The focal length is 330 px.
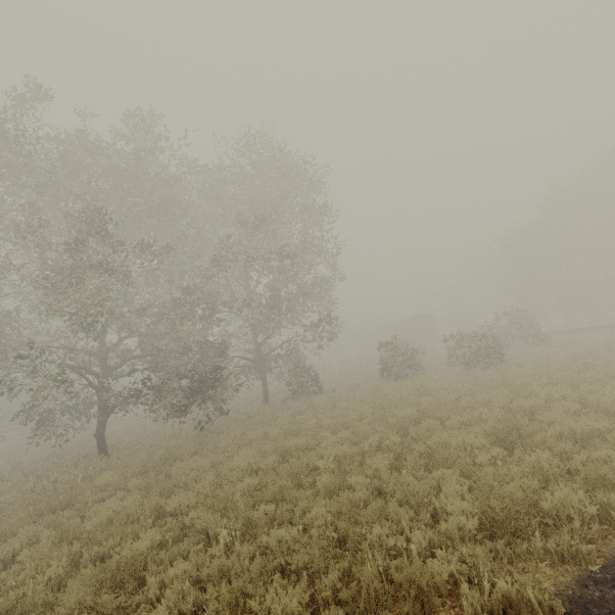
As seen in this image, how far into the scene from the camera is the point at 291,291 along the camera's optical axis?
1765cm

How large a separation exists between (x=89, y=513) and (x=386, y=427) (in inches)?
352

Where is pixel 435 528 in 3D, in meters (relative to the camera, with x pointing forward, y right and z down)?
(5.48, 2.15, 3.70)

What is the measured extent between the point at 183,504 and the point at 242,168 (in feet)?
58.7

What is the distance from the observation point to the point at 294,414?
17720 millimetres

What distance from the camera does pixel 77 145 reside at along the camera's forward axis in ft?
49.5

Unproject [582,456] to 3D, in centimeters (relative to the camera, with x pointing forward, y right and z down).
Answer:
(634, 539, 291)

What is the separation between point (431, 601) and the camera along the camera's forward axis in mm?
3525

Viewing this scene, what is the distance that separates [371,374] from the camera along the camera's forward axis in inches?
1081

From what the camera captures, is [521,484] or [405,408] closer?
[521,484]

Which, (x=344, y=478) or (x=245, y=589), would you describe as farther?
(x=344, y=478)

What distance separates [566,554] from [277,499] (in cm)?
498

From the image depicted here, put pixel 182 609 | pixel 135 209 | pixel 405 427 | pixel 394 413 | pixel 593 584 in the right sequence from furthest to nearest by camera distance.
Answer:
pixel 135 209
pixel 394 413
pixel 405 427
pixel 182 609
pixel 593 584

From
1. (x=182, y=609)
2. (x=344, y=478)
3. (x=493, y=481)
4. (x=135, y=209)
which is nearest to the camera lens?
(x=182, y=609)

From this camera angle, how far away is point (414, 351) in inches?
907

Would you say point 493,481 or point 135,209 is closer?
point 493,481

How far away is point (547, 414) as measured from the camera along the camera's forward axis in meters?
8.10

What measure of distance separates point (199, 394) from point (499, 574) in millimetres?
13458
